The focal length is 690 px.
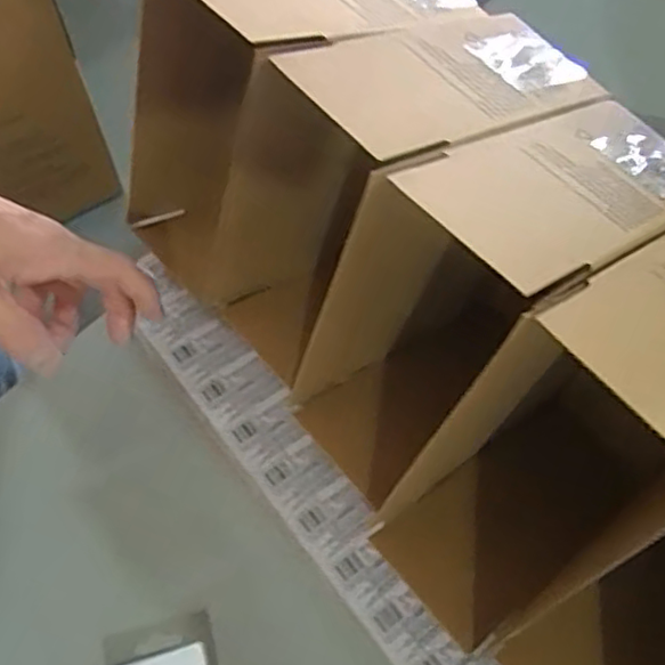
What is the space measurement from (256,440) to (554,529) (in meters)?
0.204

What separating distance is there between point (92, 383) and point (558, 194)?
36.0 centimetres

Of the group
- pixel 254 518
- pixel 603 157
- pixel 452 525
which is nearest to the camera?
pixel 603 157

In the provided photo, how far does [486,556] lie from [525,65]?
0.301 metres

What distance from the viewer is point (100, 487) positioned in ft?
1.594

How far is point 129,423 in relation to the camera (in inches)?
20.32

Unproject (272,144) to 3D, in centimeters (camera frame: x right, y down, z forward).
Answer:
(-3.3, -10.7, 40.6)

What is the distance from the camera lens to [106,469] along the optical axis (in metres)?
0.495

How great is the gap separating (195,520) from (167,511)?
21mm

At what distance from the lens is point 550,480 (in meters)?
0.448

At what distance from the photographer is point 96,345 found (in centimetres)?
54.0

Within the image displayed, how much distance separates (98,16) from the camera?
6.700 feet

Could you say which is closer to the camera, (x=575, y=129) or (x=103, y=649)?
(x=575, y=129)

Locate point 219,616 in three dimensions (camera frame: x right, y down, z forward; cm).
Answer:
(-7.2, 18.6, 44.7)

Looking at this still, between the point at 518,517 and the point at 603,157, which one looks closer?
the point at 603,157

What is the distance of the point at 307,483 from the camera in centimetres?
45.0

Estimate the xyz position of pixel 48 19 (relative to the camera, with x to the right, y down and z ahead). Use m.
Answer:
(-0.474, -0.525, 1.240)

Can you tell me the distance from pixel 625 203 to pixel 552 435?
190 millimetres

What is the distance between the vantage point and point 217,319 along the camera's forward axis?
1.687ft

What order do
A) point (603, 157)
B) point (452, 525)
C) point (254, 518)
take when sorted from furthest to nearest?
point (254, 518) > point (452, 525) > point (603, 157)

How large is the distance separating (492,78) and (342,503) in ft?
0.901

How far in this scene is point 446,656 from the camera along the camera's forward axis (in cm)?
39.3

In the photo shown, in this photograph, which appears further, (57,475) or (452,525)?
(57,475)
